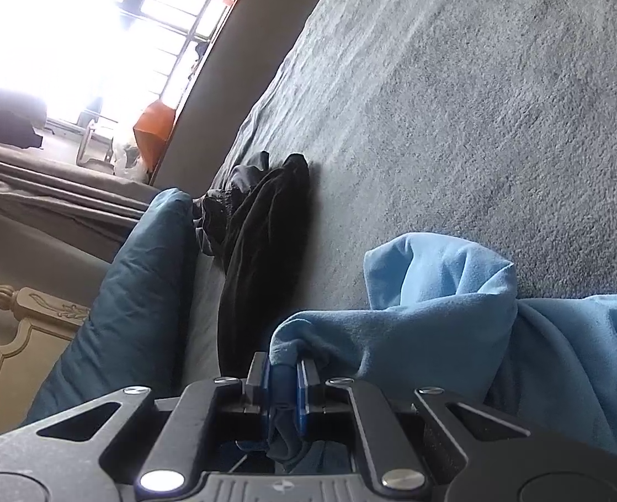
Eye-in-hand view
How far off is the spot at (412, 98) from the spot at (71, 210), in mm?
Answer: about 1461mm
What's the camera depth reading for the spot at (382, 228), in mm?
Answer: about 316mm
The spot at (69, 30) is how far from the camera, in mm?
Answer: about 1728mm
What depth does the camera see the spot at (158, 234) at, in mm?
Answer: about 857mm
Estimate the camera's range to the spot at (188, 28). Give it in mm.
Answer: about 1864mm
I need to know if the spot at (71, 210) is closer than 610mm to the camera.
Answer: nope
